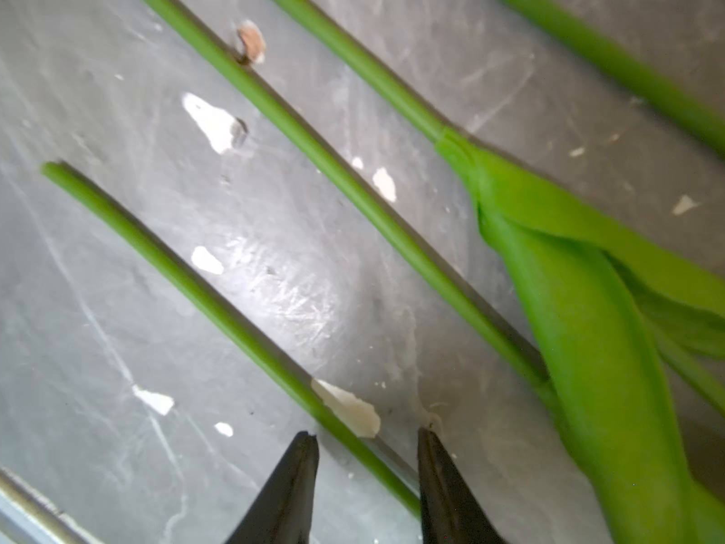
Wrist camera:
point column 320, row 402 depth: 4 inches
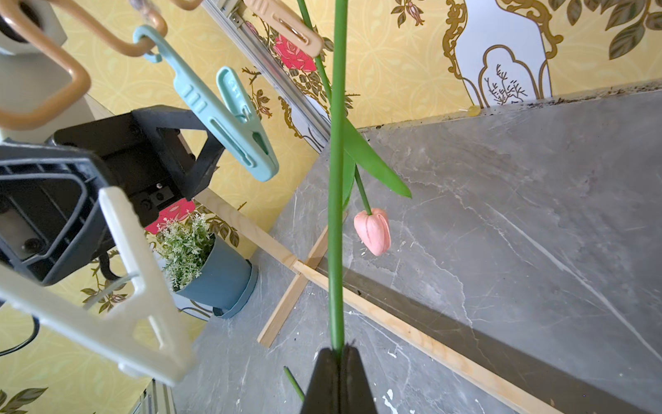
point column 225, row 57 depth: 28 inches
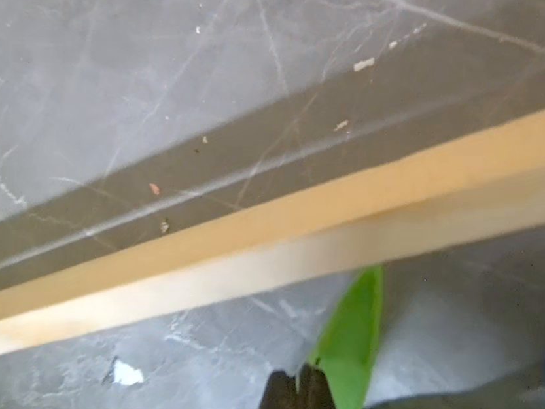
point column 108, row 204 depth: 7 inches
